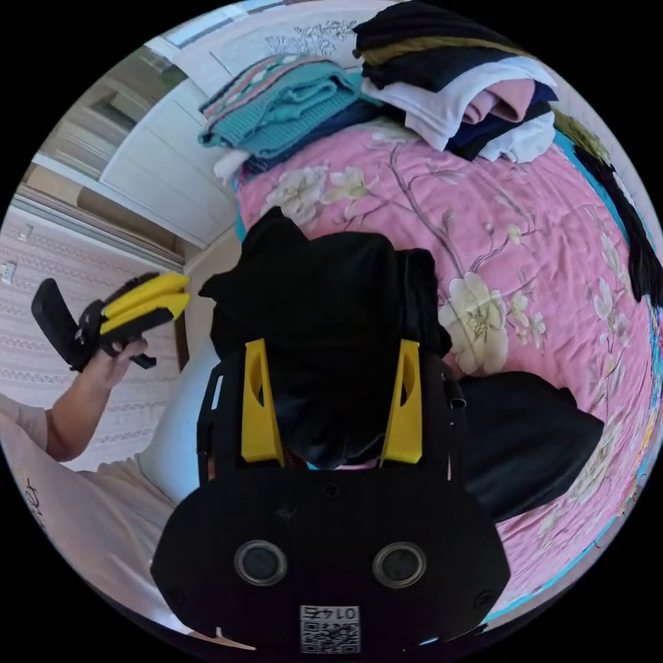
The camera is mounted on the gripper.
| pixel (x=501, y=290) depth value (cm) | 15 |
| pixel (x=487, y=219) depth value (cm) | 16 |
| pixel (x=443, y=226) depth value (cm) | 18 |
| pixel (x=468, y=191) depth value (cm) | 17 |
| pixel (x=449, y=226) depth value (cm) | 18 |
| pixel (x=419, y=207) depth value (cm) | 19 |
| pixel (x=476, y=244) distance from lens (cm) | 17 |
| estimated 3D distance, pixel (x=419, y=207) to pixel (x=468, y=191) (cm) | 9 |
